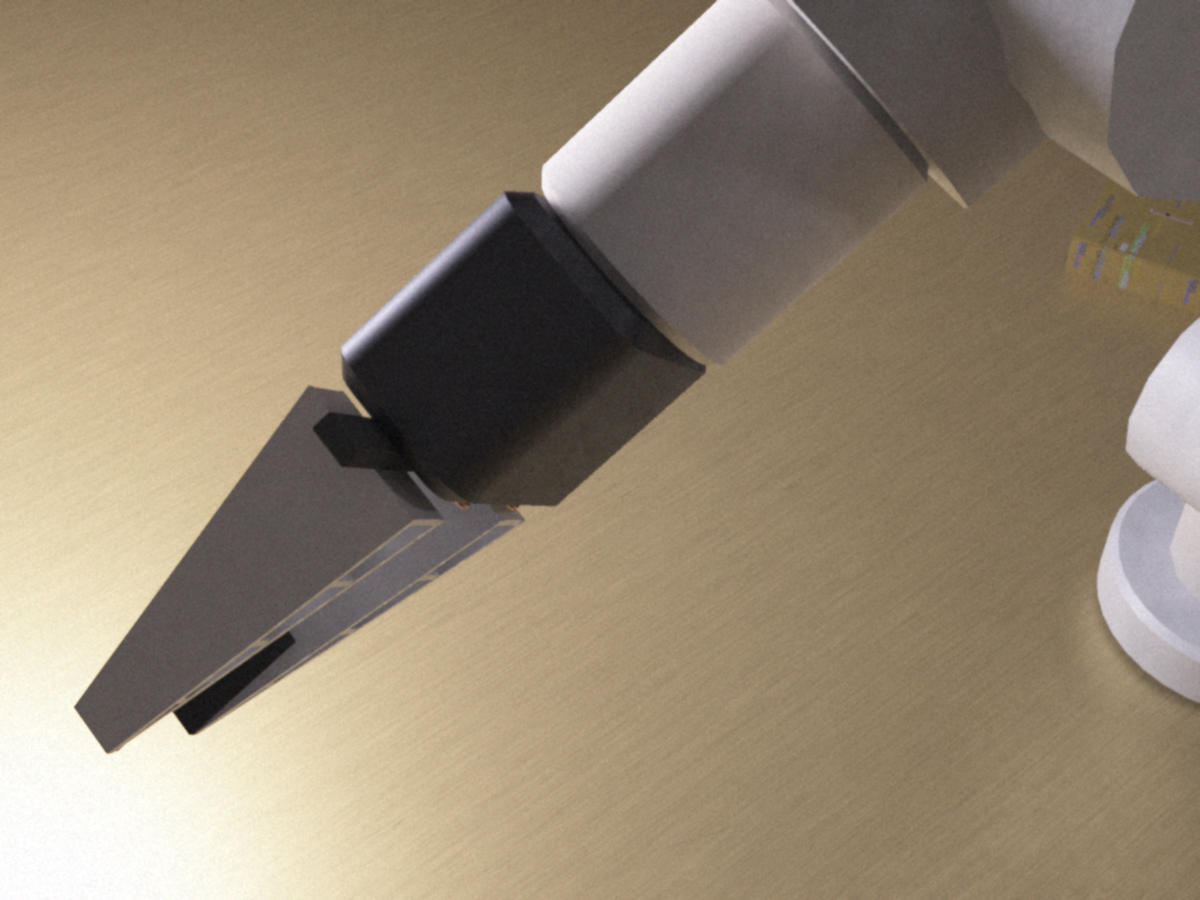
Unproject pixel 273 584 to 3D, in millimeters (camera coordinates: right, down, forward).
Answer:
(-74, 30, 407)

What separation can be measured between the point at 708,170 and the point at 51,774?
57.5 centimetres

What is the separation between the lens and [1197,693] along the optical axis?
868mm

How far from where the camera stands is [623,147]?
0.391 m

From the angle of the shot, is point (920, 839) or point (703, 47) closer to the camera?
point (703, 47)

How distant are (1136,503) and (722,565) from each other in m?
0.214

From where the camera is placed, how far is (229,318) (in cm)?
106.6

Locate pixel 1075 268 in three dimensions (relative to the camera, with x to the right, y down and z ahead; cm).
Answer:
(29.2, -11.1, 110.3)

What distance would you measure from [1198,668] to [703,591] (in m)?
0.243

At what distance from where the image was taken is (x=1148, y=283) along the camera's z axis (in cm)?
108.3

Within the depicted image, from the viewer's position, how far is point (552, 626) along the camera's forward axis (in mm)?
905

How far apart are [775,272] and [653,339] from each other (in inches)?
1.20

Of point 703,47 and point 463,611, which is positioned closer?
point 703,47

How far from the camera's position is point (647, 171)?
386 mm

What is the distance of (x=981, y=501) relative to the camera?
96.9 cm

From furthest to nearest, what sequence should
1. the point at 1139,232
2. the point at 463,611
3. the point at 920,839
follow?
the point at 1139,232, the point at 463,611, the point at 920,839

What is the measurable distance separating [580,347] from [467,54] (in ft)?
3.037

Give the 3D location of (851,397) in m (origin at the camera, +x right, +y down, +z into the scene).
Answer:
(0.143, -0.030, 1.025)

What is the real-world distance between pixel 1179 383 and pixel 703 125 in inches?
19.70

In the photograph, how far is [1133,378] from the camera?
1039 millimetres

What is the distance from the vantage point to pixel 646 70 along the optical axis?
404 mm

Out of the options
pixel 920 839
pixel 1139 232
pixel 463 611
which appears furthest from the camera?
pixel 1139 232

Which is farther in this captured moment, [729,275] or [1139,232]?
[1139,232]
